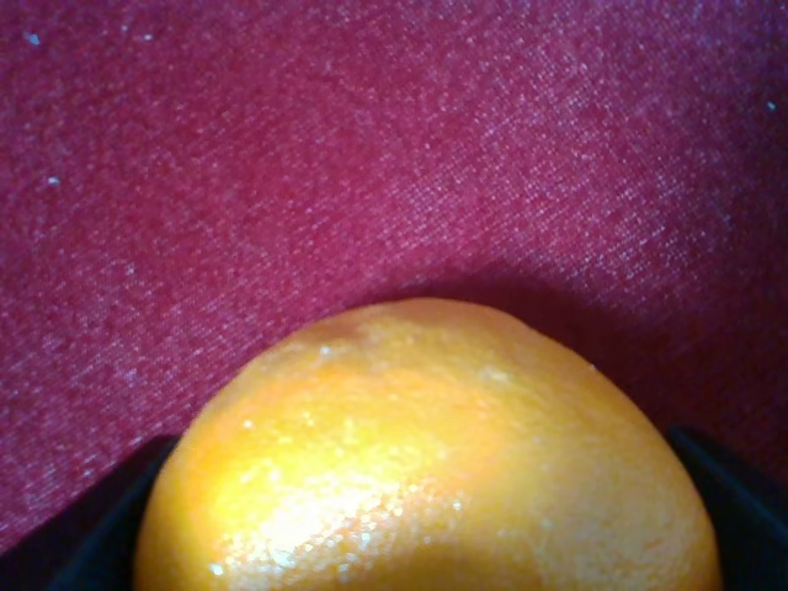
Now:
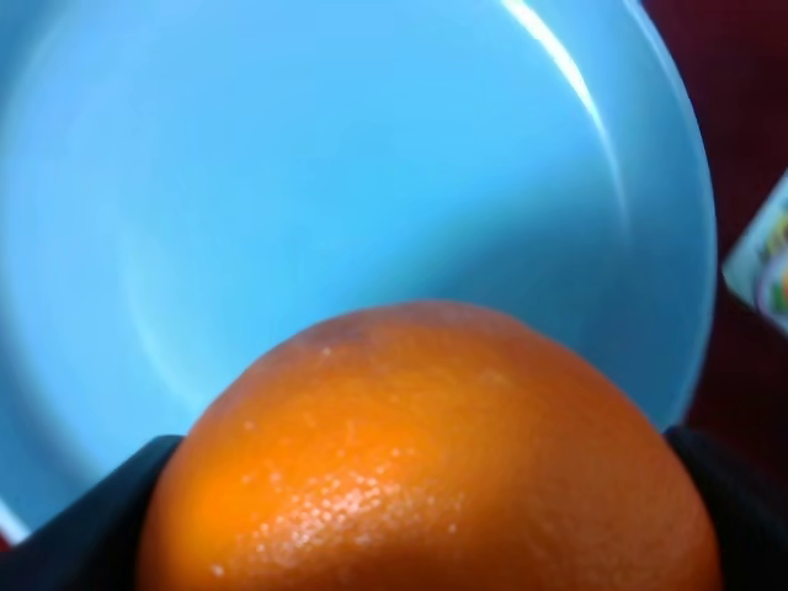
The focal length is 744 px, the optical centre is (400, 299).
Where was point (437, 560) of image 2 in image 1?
moved
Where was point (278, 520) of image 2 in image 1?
moved
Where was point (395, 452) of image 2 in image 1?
moved
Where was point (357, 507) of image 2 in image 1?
moved
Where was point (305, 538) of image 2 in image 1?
moved
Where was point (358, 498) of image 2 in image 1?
moved
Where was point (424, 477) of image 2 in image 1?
moved
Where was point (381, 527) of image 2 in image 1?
moved
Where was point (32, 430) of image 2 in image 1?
out of view
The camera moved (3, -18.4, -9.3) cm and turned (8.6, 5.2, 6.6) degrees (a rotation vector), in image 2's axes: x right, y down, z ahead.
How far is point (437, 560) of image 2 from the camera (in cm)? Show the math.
Match in image 1: it moved, so can't triangulate
Depth ≈ 7.4 cm
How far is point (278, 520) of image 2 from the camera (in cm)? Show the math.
Match in image 1: it moved, so can't triangulate
Depth ≈ 7.6 cm
